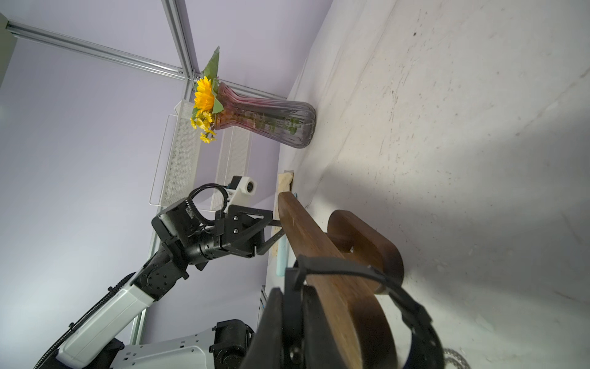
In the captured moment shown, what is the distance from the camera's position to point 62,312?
0.644 meters

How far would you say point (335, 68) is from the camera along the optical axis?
410 mm

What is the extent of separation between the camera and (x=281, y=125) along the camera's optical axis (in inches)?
18.54

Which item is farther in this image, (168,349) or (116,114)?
(116,114)

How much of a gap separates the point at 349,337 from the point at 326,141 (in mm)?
326

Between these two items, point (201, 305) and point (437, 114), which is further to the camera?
point (201, 305)

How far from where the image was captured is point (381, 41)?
271mm

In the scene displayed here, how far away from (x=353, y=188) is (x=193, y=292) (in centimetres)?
73.6

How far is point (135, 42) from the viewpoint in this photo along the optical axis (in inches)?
27.99

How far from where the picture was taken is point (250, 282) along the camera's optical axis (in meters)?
0.798

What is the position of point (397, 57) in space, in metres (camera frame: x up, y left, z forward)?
(0.131, -0.122, 0.238)

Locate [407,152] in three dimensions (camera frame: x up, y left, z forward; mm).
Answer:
(25, -114, 204)

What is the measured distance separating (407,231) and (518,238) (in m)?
0.076

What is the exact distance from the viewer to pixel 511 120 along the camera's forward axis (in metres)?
0.128

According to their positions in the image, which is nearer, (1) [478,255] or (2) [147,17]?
(1) [478,255]

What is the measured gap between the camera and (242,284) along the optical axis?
79.0cm

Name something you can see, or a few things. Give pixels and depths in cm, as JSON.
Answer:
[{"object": "black watch", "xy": [411, 306], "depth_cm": 10.4}]

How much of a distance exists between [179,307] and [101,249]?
316mm
